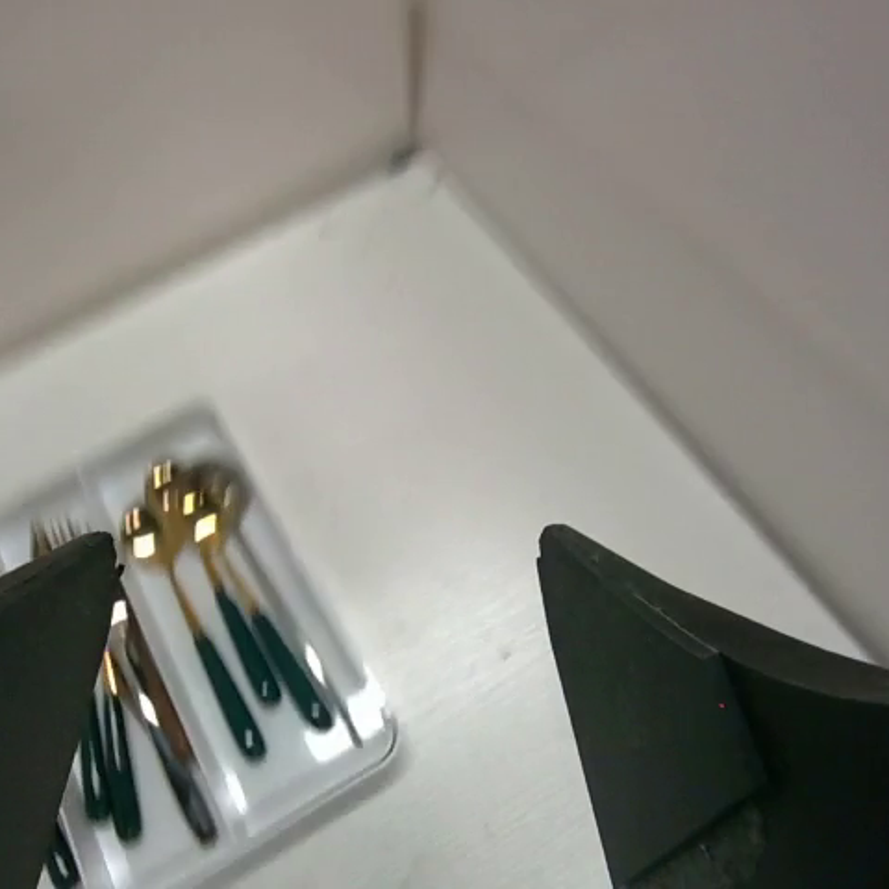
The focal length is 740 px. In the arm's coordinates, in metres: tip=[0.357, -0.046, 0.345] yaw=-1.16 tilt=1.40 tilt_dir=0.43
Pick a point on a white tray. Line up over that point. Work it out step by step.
White tray: pixel (308, 767)
Where the gripper would land: (428, 753)
Error right in the picture ≈ -0.068 m
Error up in the picture ≈ -0.006 m
Picture right, in the arm's axes = (cos(yaw), sin(yaw)) = (cos(-1.16), sin(-1.16)) = (0.399, -0.917)
Picture up, in the arm's axes = (-sin(yaw), cos(yaw)) = (0.917, 0.399)
Move = error right * picture right + error up * picture up = -0.068 * (0.399, -0.917) + (-0.006) * (0.917, 0.399) = (-0.033, 0.060) m
Goal = tip + move = (0.357, -0.046) + (-0.033, 0.060) = (0.324, 0.014) m
Distance to move = sqrt((-0.033)^2 + 0.060^2) = 0.068 m
Lined up before the move (within 0.02 m)? 0.068 >= 0.02, so no
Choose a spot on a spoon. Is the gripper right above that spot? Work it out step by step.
Spoon: pixel (149, 541)
Where the gripper would land: (428, 753)
Error right in the picture ≈ -0.175 m
Error up in the picture ≈ 0.134 m
Picture right, in the arm's axes = (cos(yaw), sin(yaw)) = (cos(-1.16), sin(-1.16)) = (0.399, -0.917)
Picture up, in the arm's axes = (-sin(yaw), cos(yaw)) = (0.917, 0.399)
Move = error right * picture right + error up * picture up = -0.175 * (0.399, -0.917) + 0.134 * (0.917, 0.399) = (0.053, 0.214) m
Goal = tip + move = (0.357, -0.046) + (0.053, 0.214) = (0.410, 0.168) m
Distance to move = sqrt(0.053^2 + 0.214^2) = 0.220 m
Lined up (within 0.02 m)? 0.220 >= 0.02, so no
